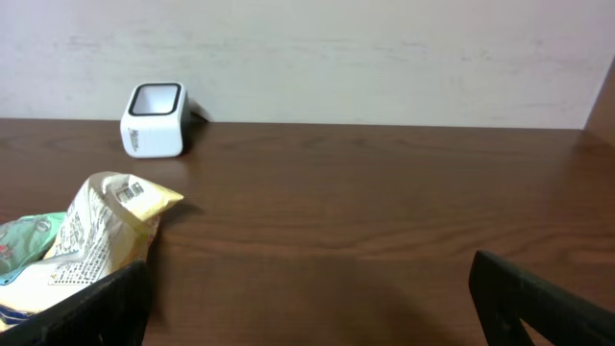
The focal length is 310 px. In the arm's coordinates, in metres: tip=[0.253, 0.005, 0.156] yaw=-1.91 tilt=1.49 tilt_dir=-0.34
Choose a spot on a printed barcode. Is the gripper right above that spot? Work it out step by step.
Printed barcode: at (131, 191)
Where the gripper would land: below the picture
Offset right in the picture ≈ -0.178 m
Offset up in the picture ≈ 0.199 m
Picture right, in the arm's axes = (cos(yaw), sin(yaw)) = (cos(-1.91), sin(-1.91)) = (-0.333, -0.943)
Picture up, in the arm's axes = (-sin(yaw), cos(yaw)) = (0.943, -0.333)
Move = offset right × picture right + offset up × picture up = -0.178 × (-0.333, -0.943) + 0.199 × (0.943, -0.333) = (0.247, 0.102) m
Target = tip + move = (0.253, 0.005) + (0.247, 0.102) = (0.500, 0.107) m
Distance to move = √(0.247² + 0.102²) = 0.267 m
Lined up (within 0.02 m)? 0.267 ≥ 0.02, so no
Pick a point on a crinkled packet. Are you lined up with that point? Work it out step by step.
Crinkled packet: at (110, 224)
Where the gripper would land: below the picture
Offset right in the picture ≈ -0.159 m
Offset up in the picture ≈ 0.132 m
Picture right, in the arm's axes = (cos(yaw), sin(yaw)) = (cos(-1.91), sin(-1.91)) = (-0.333, -0.943)
Picture up, in the arm's axes = (-sin(yaw), cos(yaw)) = (0.943, -0.333)
Move = offset right × picture right + offset up × picture up = -0.159 × (-0.333, -0.943) + 0.132 × (0.943, -0.333) = (0.177, 0.106) m
Target = tip + move = (0.253, 0.005) + (0.177, 0.106) = (0.430, 0.111) m
Distance to move = √(0.177² + 0.106²) = 0.206 m
Lined up (within 0.02 m)? 0.206 ≥ 0.02, so no
